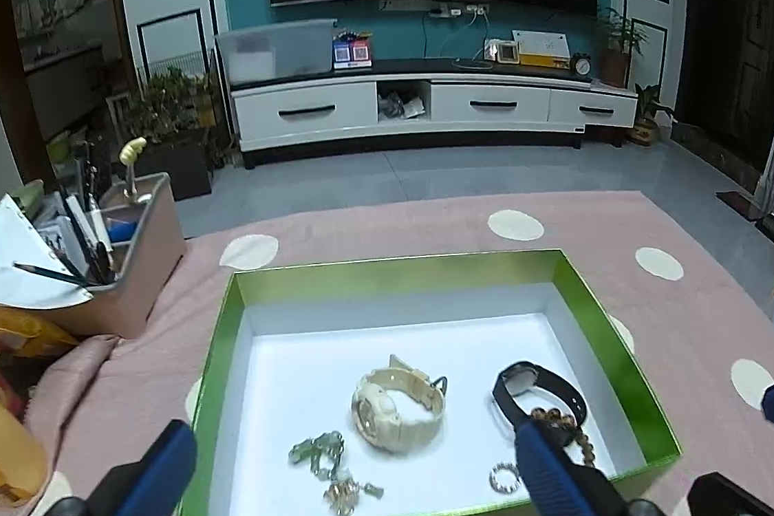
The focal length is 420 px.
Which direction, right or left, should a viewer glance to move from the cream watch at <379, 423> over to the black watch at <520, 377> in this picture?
Right.
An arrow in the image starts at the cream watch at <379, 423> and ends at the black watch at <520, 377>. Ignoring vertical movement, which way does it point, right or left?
Right.
